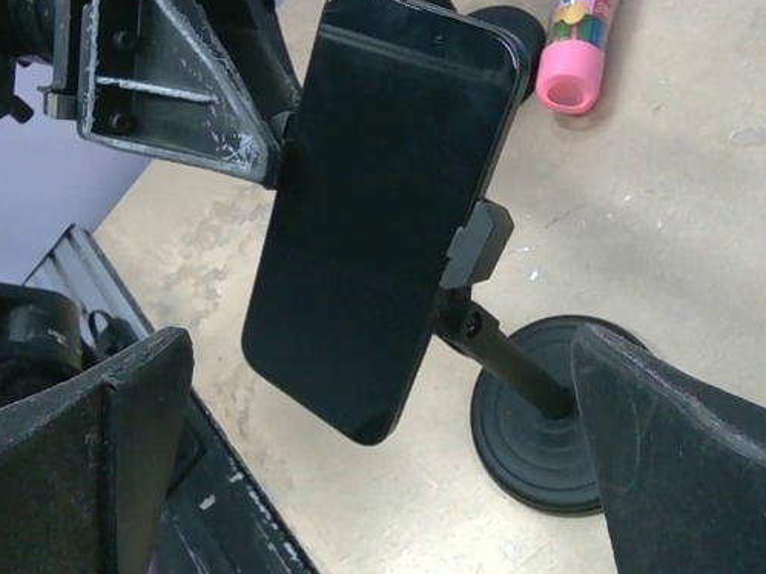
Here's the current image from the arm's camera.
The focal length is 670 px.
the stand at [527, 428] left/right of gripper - Right
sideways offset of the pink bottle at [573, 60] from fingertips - Right 12.3 cm
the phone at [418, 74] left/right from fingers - Right 1.0 cm
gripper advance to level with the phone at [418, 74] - 8.5 cm
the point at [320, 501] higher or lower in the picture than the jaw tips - Lower
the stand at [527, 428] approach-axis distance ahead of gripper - 8.2 cm
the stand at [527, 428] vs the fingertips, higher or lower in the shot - Lower
